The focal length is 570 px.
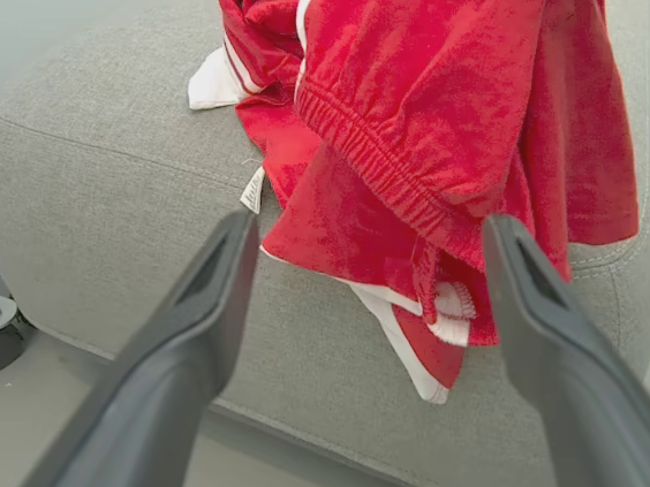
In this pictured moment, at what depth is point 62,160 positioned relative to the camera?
41.4 cm

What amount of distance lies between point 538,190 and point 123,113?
308 millimetres

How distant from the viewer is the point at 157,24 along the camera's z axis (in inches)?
19.05

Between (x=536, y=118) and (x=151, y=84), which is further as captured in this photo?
(x=151, y=84)

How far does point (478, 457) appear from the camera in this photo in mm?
379

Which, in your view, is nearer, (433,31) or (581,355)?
(581,355)

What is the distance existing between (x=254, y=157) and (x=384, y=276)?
0.466 feet

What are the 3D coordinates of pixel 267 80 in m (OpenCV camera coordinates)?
(-0.037, -0.110, 0.373)

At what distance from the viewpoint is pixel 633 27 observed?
20.64 inches

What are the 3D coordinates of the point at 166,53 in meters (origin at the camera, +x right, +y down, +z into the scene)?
(-0.126, -0.153, 0.448)

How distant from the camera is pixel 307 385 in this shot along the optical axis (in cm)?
40.8

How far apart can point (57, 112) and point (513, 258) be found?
0.414 metres

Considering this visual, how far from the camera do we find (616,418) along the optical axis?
0.235 ft

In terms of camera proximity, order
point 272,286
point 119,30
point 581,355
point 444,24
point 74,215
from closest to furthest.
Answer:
point 581,355
point 444,24
point 272,286
point 74,215
point 119,30

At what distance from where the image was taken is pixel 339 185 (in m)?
0.268

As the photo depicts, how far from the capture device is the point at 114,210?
0.402 m

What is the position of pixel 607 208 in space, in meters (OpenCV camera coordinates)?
(0.120, -0.015, 0.232)

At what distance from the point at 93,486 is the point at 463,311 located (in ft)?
0.748

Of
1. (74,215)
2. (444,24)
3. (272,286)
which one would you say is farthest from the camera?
(74,215)

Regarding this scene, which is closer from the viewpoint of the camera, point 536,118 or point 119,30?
point 536,118

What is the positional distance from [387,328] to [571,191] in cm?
12.9

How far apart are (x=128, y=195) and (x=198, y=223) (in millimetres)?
59

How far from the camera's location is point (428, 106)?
21.0 cm
